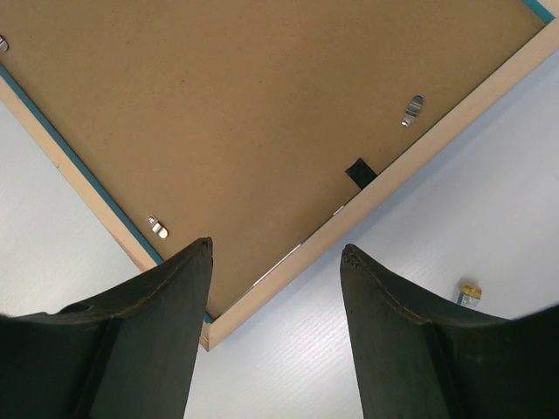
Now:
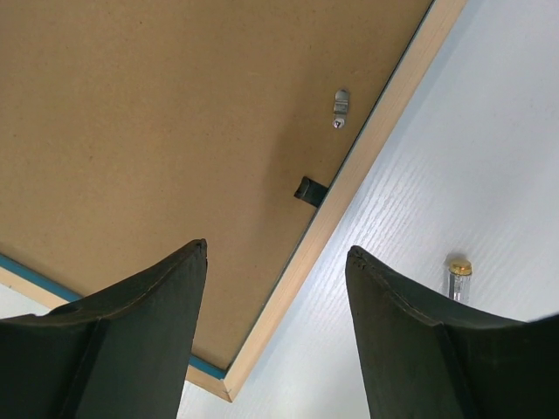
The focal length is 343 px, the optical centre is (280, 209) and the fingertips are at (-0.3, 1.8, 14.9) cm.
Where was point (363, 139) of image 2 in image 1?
[422, 142]
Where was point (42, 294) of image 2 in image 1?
[82, 183]
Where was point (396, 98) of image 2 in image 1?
[462, 116]
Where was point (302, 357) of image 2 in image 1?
[290, 334]
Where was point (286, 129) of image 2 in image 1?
[359, 113]
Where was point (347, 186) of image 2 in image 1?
[392, 179]
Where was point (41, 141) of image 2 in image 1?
[147, 54]
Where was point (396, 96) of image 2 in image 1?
[462, 115]
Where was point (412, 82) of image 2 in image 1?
[481, 106]
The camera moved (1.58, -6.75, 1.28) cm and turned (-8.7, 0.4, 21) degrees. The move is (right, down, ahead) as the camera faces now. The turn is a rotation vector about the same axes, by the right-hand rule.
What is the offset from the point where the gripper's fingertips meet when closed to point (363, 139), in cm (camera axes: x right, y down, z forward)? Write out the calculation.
Match in image 1: (422, 142)
Lens distortion: small
With the camera's turn undone = (422, 142) rotated by (8.7, -0.4, -21) degrees = (382, 38)
Parallax in y = 38 - 139 = -101 px
Pixels from centre = 38 - 209 = -171 px
Depth = (focal length · move down - pixels from centre · move ahead) / parallax = (343 · (-6.75) - (-171) · 1.28) / (-101) = (-2315.25 - (-218.88)) / (-101) = -2096.37 / (-101) = 20.8 cm
Right of the camera = (x - centre x) · depth / focal length = (363 - 280) · 20.8 / 343 = 5.0 cm
Down from the camera = (y - centre y) · depth / focal length = (139 - 209) · 20.8 / 343 = -4.2 cm
Offset = (right, down, depth) - fingertips = (5.0, -4.2, 20.8) - (-0.3, 1.8, 14.9) = (5.3, -6.0, 5.9) cm
Is that point where the fingertips would close? no
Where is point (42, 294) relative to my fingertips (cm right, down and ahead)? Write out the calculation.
Match in image 1: (82, 183)
Lens distortion: small
With the camera's turn undone = (82, 183) rotated by (8.7, -0.4, -21) degrees = (72, 205)
Parallax in y = 205 - 294 = -89 px
Pixels from centre = 205 - 209 = -4 px
Depth = (focal length · move down - pixels from centre · move ahead) / parallax = (343 · (-6.75) - (-4) · 1.28) / (-89) = (-2315.25 - (-5.12)) / (-89) = -2310.13 / (-89) = 26.0 cm
Right of the camera ≈ -18.3 cm
Down from the camera ≈ 6.6 cm
Offset = (right, down, depth) - fingertips = (-18.3, 6.6, 26.0) - (-0.3, 1.8, 14.9) = (-18.0, 4.8, 11.1) cm
Is that point where the fingertips would close? no
